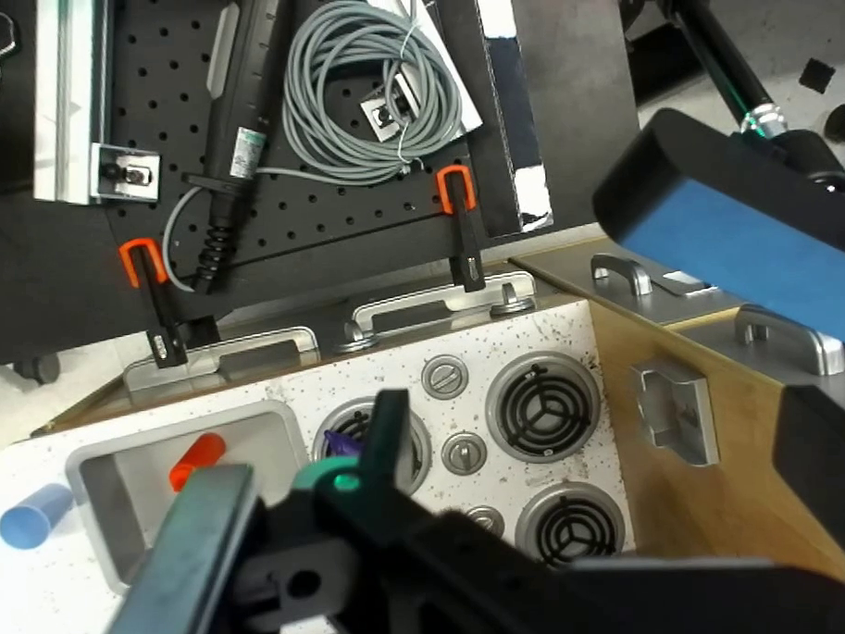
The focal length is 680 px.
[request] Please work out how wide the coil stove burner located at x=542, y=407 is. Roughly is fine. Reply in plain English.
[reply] The coil stove burner located at x=542, y=407 has a width of 126 mm.
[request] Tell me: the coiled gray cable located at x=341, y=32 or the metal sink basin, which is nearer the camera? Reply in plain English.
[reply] From the camera's viewpoint, the closer of the coiled gray cable located at x=341, y=32 and the metal sink basin is the coiled gray cable.
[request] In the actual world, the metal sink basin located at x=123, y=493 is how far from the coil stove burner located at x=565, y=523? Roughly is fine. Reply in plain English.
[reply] The estimated distance from the coil stove burner located at x=565, y=523 to the metal sink basin located at x=123, y=493 is 517 mm.
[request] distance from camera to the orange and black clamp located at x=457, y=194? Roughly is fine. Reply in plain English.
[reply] The orange and black clamp located at x=457, y=194 is at a depth of 571 mm.
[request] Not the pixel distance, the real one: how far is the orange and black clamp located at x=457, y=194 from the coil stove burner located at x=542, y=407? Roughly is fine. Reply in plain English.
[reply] The orange and black clamp located at x=457, y=194 and the coil stove burner located at x=542, y=407 sit about 294 mm from each other.
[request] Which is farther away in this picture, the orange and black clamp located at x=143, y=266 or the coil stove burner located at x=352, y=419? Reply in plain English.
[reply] Looking at the orange and black clamp located at x=143, y=266 and the coil stove burner located at x=352, y=419, the one further back is the coil stove burner.
